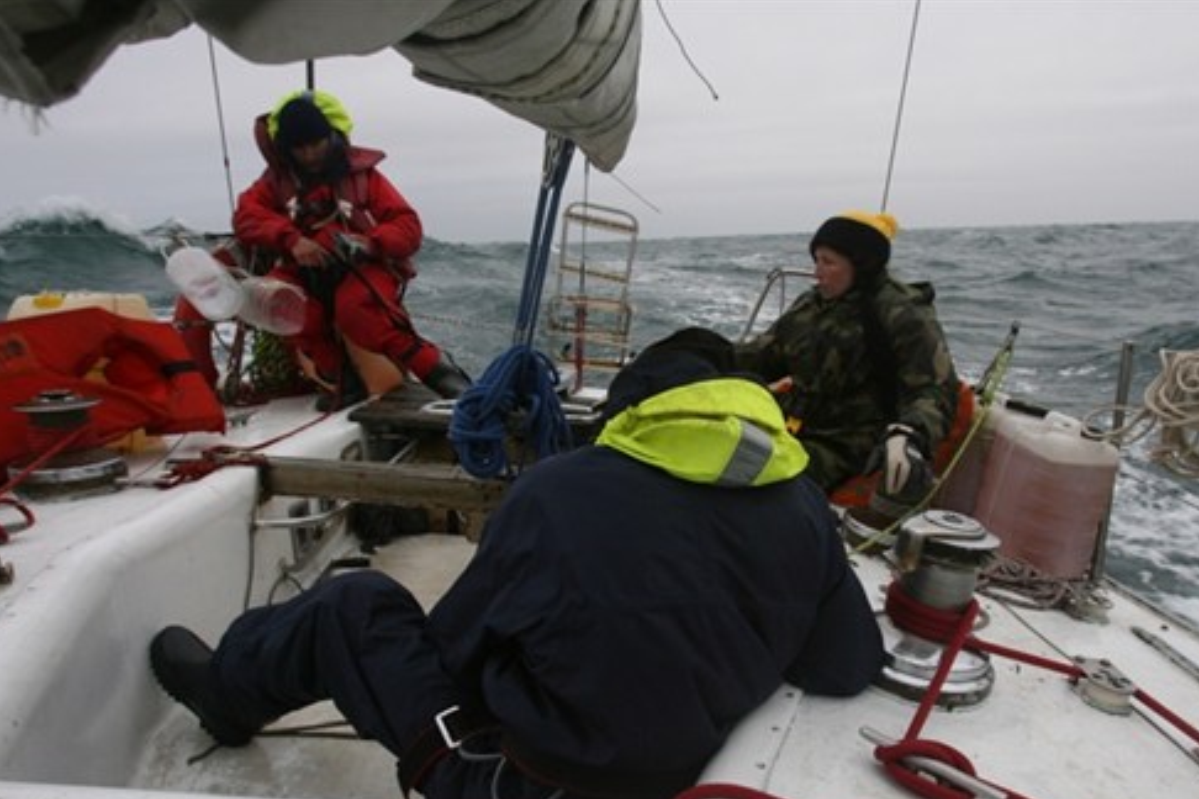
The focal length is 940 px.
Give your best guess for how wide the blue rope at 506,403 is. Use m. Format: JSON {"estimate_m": 0.34}
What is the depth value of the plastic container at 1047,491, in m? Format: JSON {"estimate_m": 2.28}
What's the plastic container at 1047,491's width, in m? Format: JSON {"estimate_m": 0.35}
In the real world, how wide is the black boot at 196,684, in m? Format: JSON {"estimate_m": 0.09}
